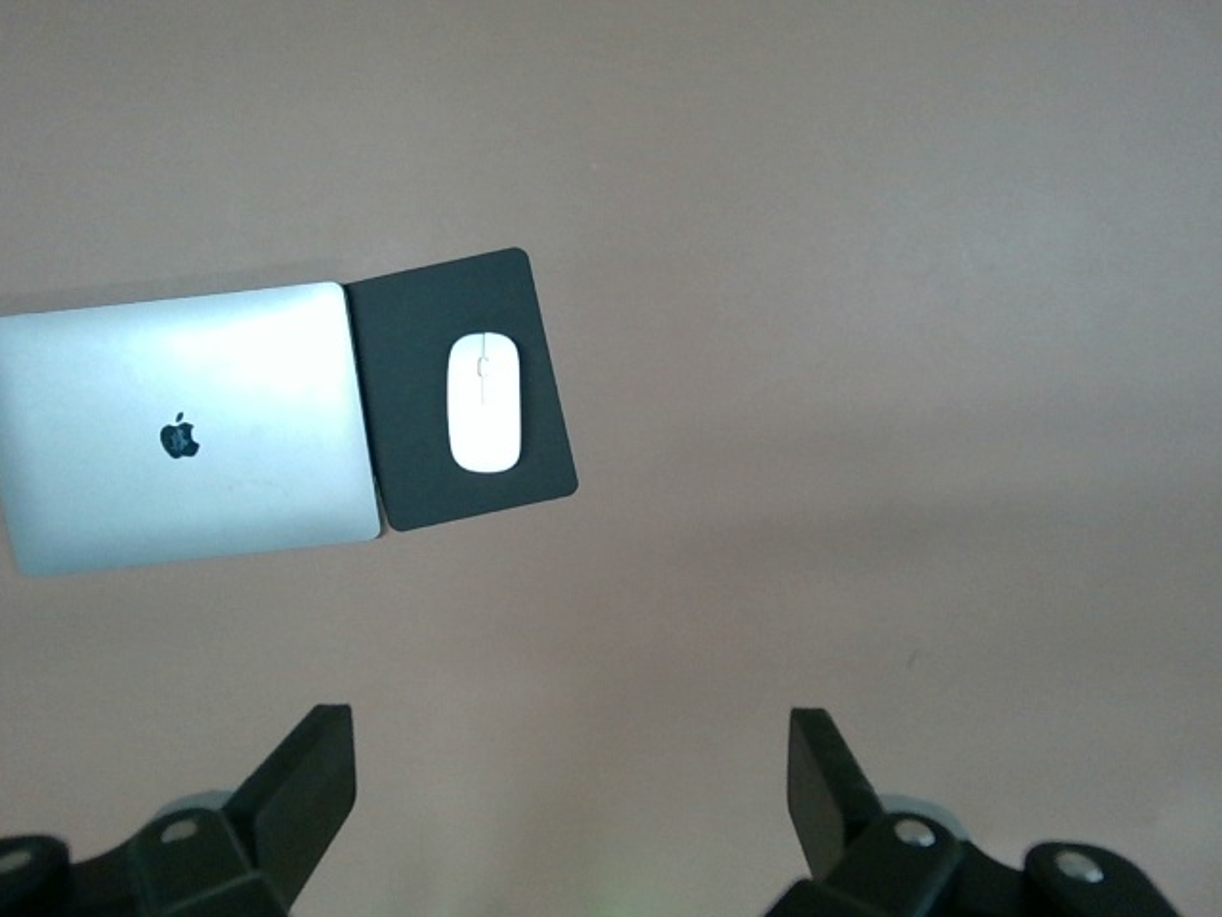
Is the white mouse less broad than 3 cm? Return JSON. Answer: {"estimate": false}
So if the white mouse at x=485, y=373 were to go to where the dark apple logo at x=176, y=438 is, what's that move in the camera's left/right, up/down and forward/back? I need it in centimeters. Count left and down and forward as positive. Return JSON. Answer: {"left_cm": 25.3, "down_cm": 5.1, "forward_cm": 0.5}
